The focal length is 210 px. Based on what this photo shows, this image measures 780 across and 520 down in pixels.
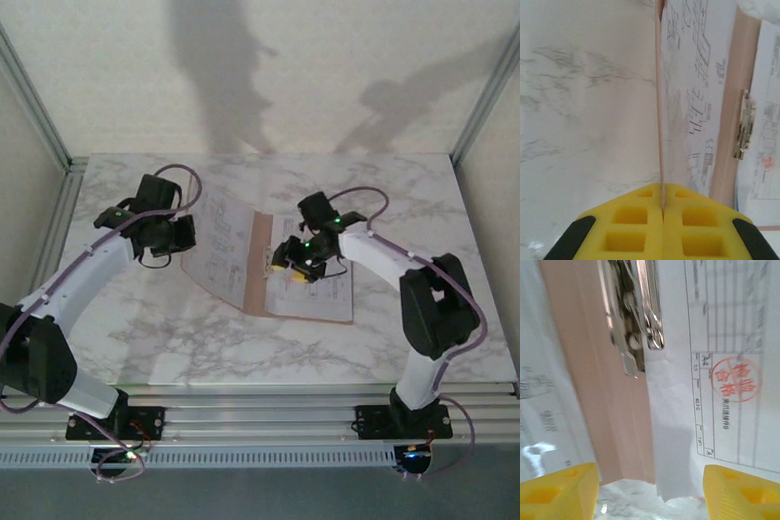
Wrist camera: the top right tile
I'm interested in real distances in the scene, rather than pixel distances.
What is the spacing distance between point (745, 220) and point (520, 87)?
232 mm

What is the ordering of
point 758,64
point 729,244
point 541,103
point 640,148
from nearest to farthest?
1. point 729,244
2. point 541,103
3. point 640,148
4. point 758,64

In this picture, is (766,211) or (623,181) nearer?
(623,181)

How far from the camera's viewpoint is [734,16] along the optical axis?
28.2 cm

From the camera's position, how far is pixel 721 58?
27.7 cm

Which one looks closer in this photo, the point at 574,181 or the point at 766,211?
the point at 574,181

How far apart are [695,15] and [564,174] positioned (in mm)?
242

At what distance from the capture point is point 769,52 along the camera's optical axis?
30.3cm

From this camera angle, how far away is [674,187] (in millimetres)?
86

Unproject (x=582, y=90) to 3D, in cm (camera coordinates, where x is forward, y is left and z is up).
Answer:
(23.3, 7.3, 4.3)

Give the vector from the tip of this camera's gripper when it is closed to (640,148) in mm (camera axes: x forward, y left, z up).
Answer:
(160, 18, 7)

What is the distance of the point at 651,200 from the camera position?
0.08 metres

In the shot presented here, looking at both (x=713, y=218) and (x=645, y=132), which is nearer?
(x=713, y=218)

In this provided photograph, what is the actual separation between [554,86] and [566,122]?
0.04m

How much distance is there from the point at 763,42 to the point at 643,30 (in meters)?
0.18

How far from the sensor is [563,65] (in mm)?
226

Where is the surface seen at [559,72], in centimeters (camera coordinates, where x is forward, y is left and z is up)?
(22.6, 9.4, 6.0)

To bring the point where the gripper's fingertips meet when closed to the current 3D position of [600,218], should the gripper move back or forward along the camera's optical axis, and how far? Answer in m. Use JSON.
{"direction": "back", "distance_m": 0.030}

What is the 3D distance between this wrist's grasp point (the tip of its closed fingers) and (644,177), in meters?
0.17

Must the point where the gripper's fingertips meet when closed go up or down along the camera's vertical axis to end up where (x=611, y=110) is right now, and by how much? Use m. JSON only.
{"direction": "up", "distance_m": 0.052}

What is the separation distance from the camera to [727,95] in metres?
0.28

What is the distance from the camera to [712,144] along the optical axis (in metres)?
0.28

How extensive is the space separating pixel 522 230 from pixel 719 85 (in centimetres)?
28.3

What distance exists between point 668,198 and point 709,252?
2.3 cm

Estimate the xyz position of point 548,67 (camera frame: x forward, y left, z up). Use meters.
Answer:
(0.223, 0.104, 0.064)

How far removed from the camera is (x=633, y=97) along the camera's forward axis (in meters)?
0.25

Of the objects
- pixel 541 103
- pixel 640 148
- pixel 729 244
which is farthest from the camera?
pixel 640 148
